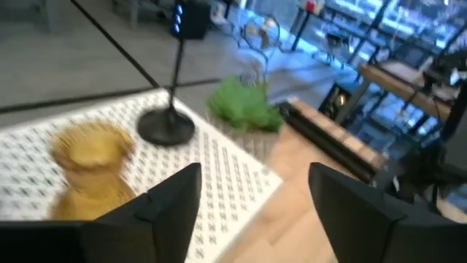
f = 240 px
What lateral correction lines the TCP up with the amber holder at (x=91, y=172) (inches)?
left by 3.8 inches

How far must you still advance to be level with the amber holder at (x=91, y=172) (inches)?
1.1 inches

